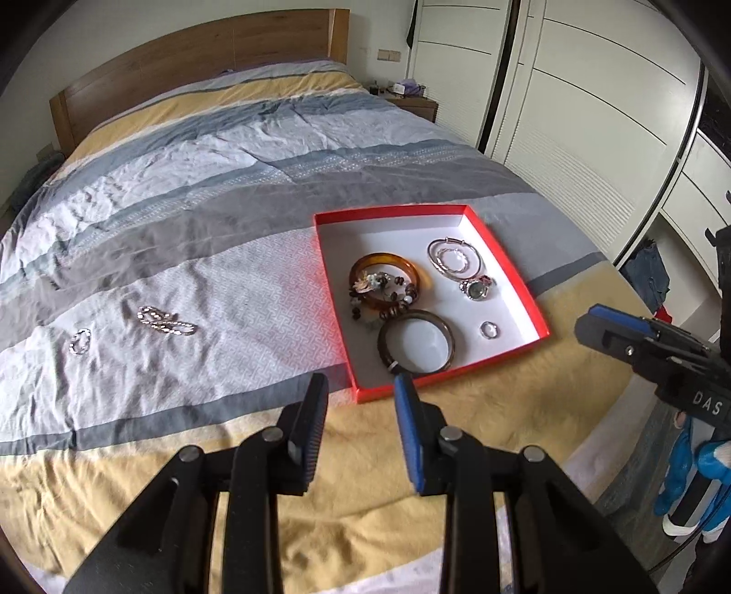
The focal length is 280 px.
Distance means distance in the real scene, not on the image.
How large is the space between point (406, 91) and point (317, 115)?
108.0 centimetres

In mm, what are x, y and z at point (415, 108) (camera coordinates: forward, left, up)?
(1354, -325, 1198)

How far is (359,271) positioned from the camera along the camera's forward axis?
11.87 inches

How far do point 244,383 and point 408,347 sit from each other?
0.507 feet

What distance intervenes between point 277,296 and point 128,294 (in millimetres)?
205

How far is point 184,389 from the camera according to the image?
0.216 meters

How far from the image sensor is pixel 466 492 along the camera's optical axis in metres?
0.054

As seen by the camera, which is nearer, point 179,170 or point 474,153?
point 179,170

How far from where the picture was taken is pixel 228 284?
0.947 ft

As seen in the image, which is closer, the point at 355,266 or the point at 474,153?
the point at 355,266

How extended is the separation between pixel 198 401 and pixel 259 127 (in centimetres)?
72.2

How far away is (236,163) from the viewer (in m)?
0.473

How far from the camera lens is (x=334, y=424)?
8.37 inches

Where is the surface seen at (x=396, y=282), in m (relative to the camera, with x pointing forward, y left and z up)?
(0.289, -0.036, 0.026)

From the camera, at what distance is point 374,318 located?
27.3cm

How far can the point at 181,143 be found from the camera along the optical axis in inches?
22.82

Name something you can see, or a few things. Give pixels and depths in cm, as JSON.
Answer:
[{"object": "low wooden nightstand", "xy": [418, 108], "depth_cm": 135.7}, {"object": "wide bed", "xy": [205, 192], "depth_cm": 40.6}]

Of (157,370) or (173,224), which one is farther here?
(173,224)
